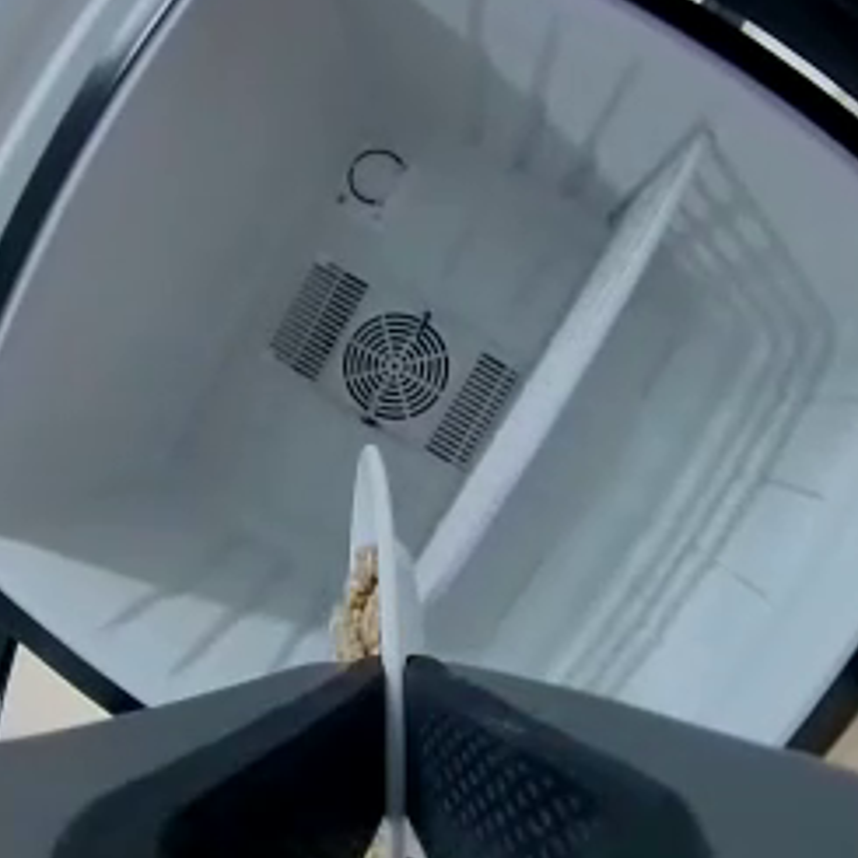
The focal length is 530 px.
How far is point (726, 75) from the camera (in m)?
0.18
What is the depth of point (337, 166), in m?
0.40
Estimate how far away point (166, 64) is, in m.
0.21
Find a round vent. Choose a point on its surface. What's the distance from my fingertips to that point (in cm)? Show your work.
Where the fingertips would meet: at (373, 651), depth: about 10.7 cm
Round vent: at (397, 362), depth: about 40.5 cm
Ahead = object depth - fingertip depth = 40.5 - 10.7 = 29.8 cm
Right of the fingertips: about 0.0 cm
Down from the fingertips: about -8.4 cm
Total distance = sqrt(ahead^2 + right^2 + down^2) = sqrt(29.8^2 + 0.0^2 + (-8.4)^2) = 31.0 cm
